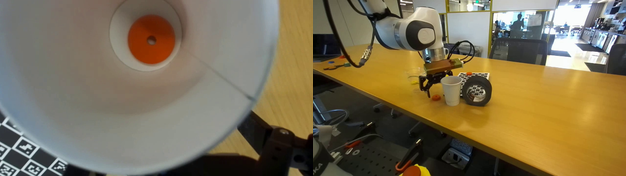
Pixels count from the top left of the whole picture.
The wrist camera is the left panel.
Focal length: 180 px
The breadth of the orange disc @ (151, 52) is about 0.038 m.
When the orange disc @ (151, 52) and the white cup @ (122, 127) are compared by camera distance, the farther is the orange disc.
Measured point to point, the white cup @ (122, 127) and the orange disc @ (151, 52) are 0.081 m apart.
